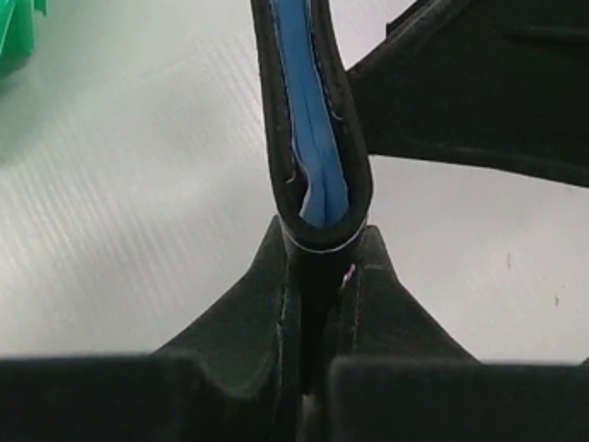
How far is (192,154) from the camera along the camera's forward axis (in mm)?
301

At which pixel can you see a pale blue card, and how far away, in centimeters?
(303, 79), 10.8 centimeters

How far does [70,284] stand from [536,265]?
22.9 centimetres

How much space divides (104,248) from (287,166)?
20.1cm

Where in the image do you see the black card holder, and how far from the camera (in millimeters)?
(330, 139), 103 millimeters

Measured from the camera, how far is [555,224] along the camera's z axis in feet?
1.18

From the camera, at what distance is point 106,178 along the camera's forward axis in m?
0.29

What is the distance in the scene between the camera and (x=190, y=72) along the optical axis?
305 mm

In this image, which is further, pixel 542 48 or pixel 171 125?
pixel 171 125

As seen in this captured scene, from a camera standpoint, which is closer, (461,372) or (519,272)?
(461,372)

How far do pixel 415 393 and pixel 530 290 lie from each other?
337mm

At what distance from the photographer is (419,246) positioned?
330 millimetres

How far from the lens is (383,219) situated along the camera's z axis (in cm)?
32.6

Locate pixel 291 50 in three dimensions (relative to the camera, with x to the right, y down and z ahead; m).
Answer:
(-0.001, -0.029, 0.111)

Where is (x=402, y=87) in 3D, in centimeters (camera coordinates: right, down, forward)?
(1.8, -2.2, 11.0)

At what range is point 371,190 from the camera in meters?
0.10

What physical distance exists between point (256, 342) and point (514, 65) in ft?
0.20

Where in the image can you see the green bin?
(5,28)

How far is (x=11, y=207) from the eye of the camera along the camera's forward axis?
276 millimetres

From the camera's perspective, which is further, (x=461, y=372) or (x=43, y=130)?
(x=43, y=130)
